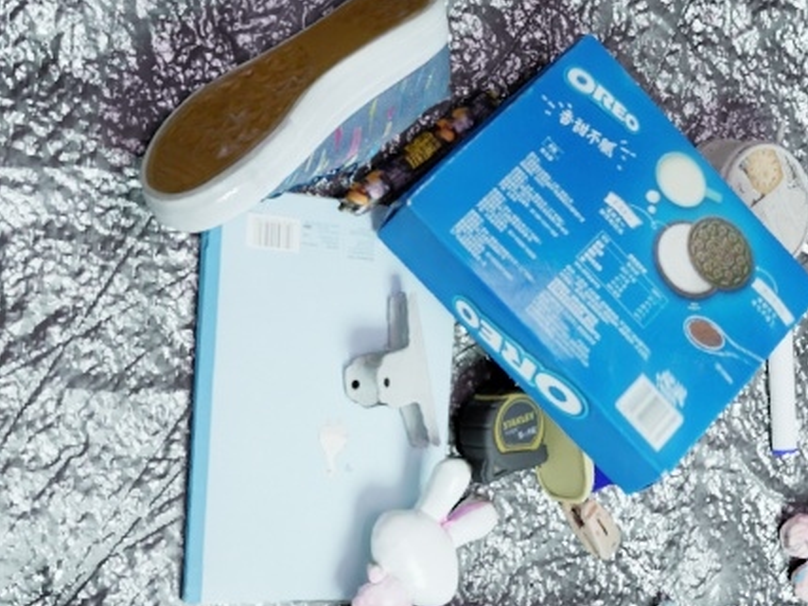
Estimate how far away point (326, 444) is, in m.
1.08
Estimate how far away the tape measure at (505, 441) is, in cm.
115.0
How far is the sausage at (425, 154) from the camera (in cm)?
109.7
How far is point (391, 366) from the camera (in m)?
1.07
